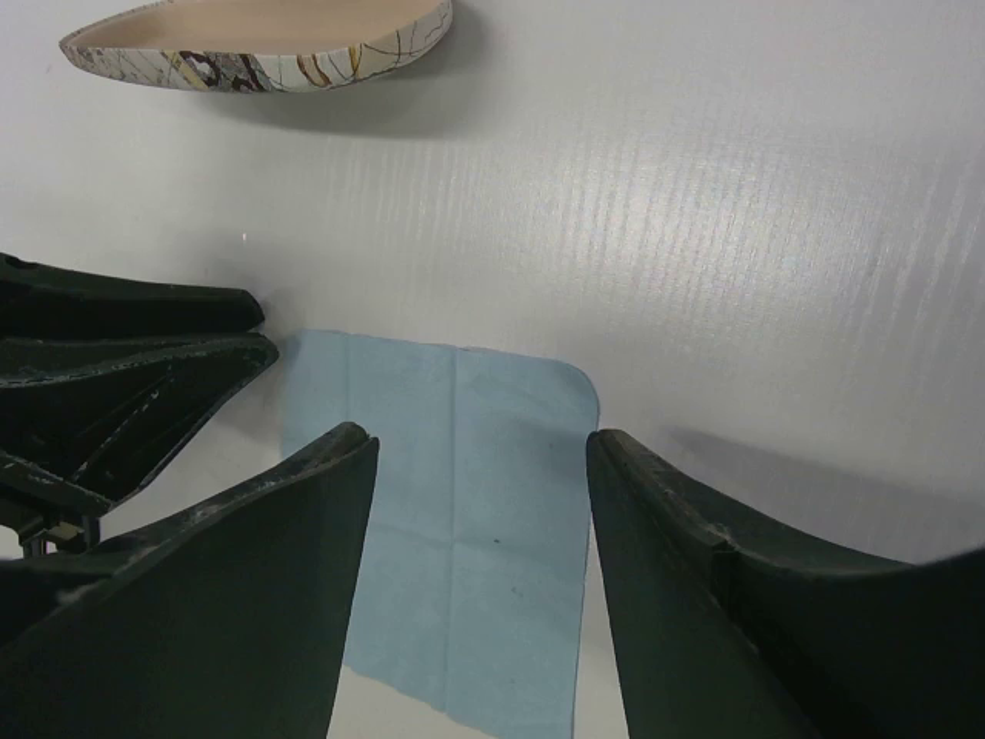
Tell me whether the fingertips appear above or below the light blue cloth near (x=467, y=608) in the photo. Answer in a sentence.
The fingertips appear above the light blue cloth near (x=467, y=608) in the photo.
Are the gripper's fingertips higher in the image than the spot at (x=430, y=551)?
Yes.
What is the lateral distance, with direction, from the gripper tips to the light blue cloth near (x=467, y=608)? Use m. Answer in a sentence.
I'd say 0.005 meters left.
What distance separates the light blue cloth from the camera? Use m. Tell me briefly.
Roughly 0.213 meters from the viewpoint.
